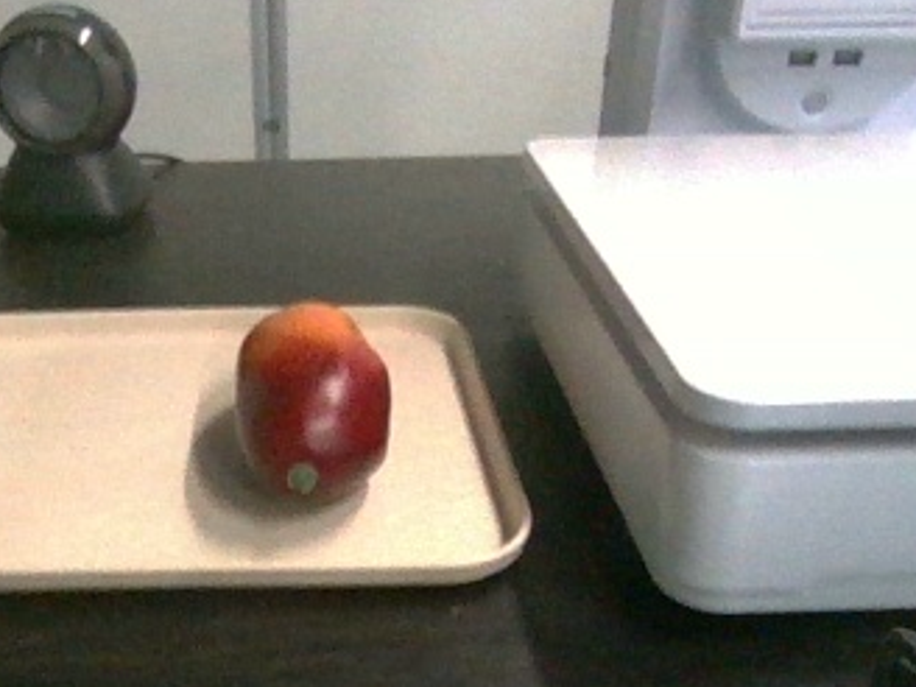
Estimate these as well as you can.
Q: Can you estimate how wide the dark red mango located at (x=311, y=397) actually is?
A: Side to side, the width of the dark red mango located at (x=311, y=397) is about 5.7 centimetres.
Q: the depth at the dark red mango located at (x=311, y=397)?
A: The depth of the dark red mango located at (x=311, y=397) is 40.6 centimetres.
